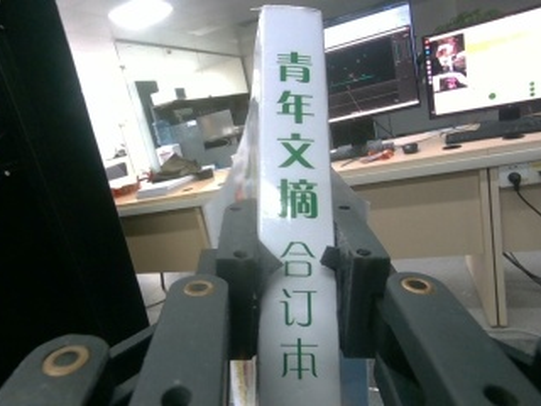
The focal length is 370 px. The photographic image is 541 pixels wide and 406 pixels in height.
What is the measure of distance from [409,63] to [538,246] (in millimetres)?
898

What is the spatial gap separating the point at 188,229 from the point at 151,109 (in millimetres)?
3697

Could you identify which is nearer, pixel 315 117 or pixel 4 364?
pixel 315 117

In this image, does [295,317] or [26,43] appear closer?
[295,317]

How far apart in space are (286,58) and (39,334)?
1742 millimetres

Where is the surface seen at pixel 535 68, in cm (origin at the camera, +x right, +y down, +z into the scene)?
(101.8, -51.8, 145.6)

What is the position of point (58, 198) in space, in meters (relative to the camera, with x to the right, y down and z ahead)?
(-0.846, -0.017, 1.421)

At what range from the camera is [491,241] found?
1406 mm

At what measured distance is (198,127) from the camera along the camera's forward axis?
5.01 metres

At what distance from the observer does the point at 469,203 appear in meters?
1.38

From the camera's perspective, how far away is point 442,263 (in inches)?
82.11

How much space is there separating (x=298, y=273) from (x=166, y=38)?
5.88m

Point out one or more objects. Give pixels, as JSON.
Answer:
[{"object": "ceiling light", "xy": [141, 14]}]

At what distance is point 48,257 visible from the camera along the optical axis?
1.49m

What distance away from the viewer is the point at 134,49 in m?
4.77

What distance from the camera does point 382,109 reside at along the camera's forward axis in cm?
174.0

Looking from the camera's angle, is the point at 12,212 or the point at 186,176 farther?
the point at 186,176

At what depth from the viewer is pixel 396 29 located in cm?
162.6
